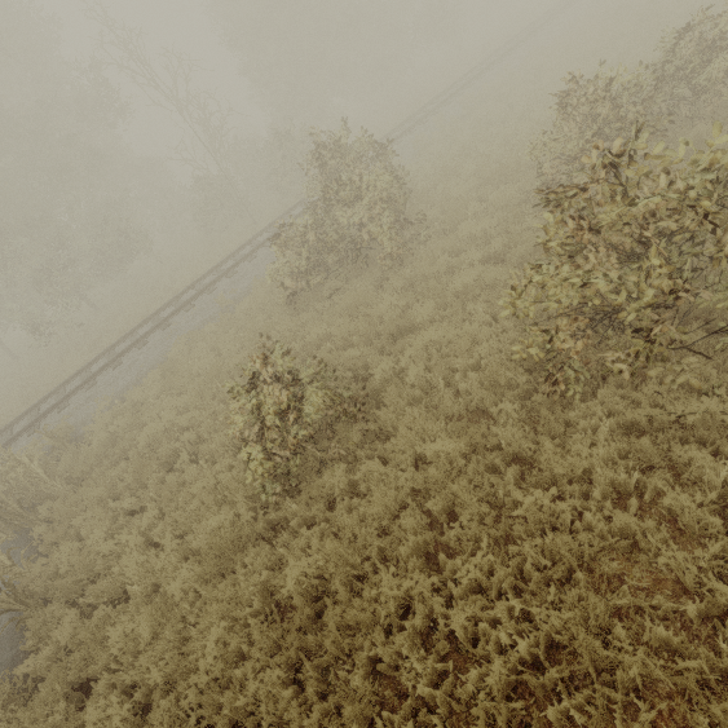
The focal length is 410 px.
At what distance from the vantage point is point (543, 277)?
491 centimetres

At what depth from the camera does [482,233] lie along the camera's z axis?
9.91 metres

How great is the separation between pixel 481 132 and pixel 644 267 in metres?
14.0

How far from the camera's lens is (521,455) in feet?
18.8

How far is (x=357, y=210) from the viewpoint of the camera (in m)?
10.2

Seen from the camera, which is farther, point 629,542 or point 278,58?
point 278,58

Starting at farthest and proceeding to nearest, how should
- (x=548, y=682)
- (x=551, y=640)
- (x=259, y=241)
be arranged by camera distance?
(x=259, y=241) > (x=551, y=640) > (x=548, y=682)

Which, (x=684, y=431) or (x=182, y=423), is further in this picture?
(x=182, y=423)

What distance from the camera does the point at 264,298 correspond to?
12.7 m

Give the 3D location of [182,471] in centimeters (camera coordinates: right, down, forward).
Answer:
(-401, 235, 909)

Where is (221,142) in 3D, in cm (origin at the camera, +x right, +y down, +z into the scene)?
(-632, -983, 1776)

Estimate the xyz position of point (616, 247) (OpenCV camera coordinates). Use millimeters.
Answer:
(2799, -1307, 4667)

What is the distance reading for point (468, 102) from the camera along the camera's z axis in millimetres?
19641

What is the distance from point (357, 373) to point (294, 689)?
524cm

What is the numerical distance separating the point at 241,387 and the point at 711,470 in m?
6.36

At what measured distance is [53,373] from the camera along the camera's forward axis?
58.0 ft

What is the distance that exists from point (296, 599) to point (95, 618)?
3951 millimetres

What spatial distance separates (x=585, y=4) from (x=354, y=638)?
33874 millimetres

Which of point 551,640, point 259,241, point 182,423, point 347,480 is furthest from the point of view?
point 259,241

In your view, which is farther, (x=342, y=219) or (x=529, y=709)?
(x=342, y=219)

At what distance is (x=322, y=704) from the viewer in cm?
465

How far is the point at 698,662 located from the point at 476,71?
27.7 m
